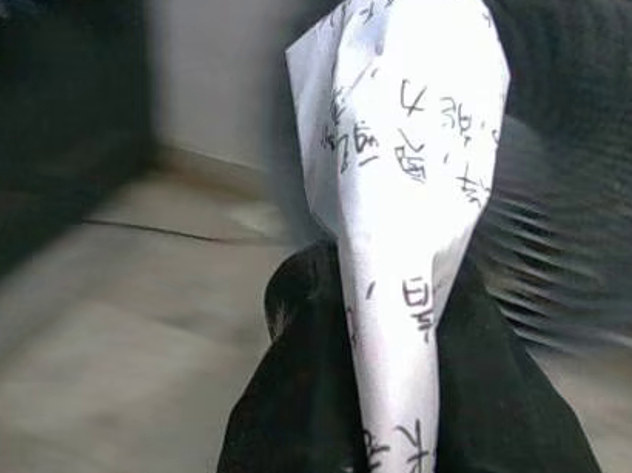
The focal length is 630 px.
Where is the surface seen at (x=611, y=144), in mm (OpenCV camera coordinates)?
(138, -43, 289)

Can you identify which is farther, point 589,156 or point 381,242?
point 589,156

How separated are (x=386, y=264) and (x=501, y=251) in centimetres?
27.9

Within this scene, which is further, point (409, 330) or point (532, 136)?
point (532, 136)

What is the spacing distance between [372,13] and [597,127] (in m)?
0.250

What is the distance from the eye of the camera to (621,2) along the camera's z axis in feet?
0.878

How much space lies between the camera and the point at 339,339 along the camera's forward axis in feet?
0.210

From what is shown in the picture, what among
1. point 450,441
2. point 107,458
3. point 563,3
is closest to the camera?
point 450,441

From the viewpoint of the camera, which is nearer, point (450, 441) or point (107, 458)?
point (450, 441)

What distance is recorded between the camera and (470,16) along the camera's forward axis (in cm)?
7.4

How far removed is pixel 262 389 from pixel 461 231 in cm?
2.6

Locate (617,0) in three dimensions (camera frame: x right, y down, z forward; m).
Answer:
(0.131, -0.102, 0.268)

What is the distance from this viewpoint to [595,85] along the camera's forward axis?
28.4cm

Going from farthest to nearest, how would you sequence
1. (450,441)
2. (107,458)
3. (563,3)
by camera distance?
(107,458)
(563,3)
(450,441)

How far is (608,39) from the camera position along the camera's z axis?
0.275 m

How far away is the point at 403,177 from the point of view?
64 millimetres

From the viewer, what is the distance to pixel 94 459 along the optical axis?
89.9 centimetres

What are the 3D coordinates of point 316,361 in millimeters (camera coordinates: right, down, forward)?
(0, 13, 62)

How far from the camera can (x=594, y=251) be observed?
0.995 feet

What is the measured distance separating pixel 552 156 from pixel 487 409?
0.880 ft

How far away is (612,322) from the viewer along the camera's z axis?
30.7 cm

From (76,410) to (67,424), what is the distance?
2.6 cm

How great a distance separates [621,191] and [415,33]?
259 mm
